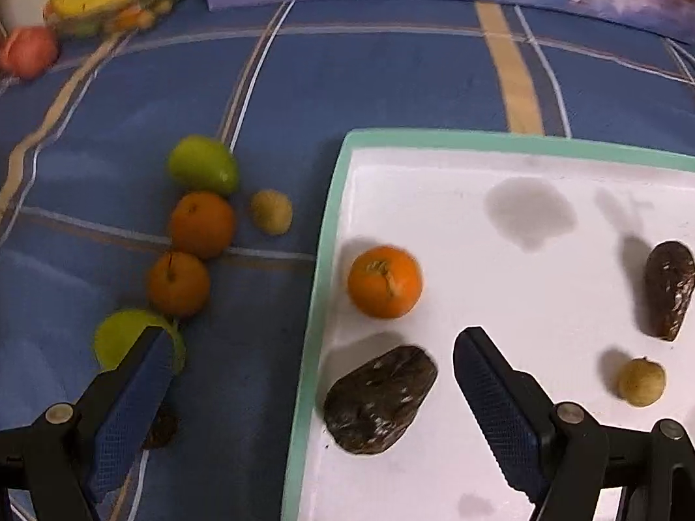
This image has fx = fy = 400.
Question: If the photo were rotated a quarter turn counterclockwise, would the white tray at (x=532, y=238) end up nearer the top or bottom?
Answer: Top

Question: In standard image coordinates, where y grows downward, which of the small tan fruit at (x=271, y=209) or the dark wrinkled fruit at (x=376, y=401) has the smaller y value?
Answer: The small tan fruit

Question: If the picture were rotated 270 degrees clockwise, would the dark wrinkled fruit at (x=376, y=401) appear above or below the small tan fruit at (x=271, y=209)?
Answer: Above

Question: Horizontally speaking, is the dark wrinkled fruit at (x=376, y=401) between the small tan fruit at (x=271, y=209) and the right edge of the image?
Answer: Yes

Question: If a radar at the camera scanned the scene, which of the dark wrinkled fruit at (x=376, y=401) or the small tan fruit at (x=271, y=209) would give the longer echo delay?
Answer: The small tan fruit

